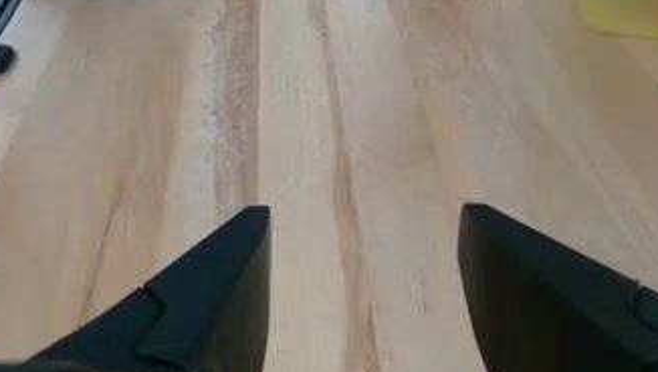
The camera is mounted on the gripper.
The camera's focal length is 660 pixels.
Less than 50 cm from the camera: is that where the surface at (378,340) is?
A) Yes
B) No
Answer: A)
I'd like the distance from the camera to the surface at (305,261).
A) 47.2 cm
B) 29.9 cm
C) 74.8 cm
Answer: B)
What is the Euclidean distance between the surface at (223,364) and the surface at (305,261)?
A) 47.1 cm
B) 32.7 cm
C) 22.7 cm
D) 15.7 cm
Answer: C)
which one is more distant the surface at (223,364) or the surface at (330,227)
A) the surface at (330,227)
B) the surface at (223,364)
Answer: A)
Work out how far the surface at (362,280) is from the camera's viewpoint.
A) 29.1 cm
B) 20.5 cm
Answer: A)
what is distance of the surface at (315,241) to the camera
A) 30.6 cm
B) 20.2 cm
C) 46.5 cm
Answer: A)
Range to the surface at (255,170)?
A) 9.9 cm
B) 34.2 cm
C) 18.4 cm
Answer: B)
